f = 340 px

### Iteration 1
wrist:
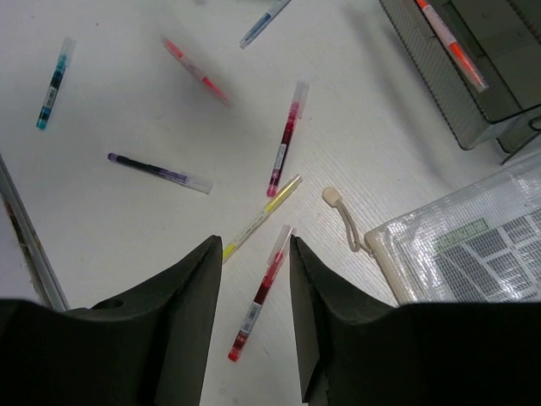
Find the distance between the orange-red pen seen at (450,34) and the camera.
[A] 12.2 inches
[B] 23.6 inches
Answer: [A] 12.2 inches
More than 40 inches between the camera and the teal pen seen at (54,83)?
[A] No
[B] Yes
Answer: [A] No
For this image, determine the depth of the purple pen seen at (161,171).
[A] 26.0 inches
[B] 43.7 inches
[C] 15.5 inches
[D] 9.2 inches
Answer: [C] 15.5 inches

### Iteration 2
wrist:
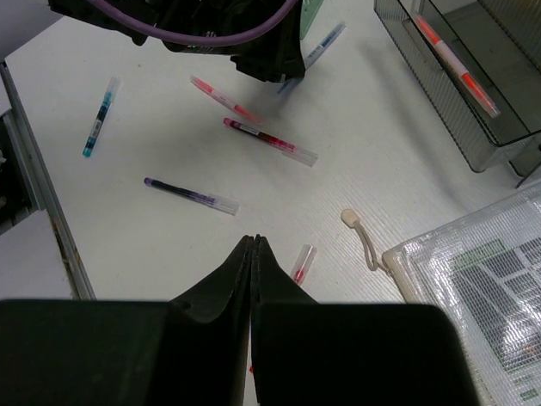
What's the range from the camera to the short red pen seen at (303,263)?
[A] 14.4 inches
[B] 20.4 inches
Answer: [A] 14.4 inches

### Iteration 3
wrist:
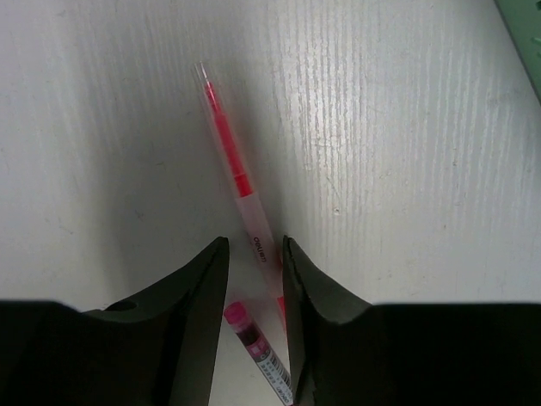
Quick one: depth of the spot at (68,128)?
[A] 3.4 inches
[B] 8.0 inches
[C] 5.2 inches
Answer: [C] 5.2 inches
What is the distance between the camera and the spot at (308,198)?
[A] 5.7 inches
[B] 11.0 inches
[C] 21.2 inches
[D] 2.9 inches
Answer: [A] 5.7 inches
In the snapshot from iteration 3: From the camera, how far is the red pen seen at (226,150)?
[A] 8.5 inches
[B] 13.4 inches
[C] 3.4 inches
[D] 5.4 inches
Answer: [D] 5.4 inches
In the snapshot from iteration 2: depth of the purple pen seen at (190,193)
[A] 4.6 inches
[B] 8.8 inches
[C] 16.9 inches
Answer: [C] 16.9 inches
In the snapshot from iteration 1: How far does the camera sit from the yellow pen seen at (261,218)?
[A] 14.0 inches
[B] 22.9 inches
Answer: [A] 14.0 inches
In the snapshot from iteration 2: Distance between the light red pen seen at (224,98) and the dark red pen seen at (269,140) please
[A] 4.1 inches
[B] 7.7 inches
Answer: [A] 4.1 inches
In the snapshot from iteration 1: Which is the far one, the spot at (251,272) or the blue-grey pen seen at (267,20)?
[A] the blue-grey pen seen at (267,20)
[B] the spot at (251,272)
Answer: [A] the blue-grey pen seen at (267,20)
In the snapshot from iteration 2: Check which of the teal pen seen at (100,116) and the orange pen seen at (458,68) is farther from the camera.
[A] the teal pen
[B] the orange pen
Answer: [A] the teal pen
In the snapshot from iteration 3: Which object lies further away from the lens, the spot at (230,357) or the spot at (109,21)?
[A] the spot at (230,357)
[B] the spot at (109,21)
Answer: [A] the spot at (230,357)
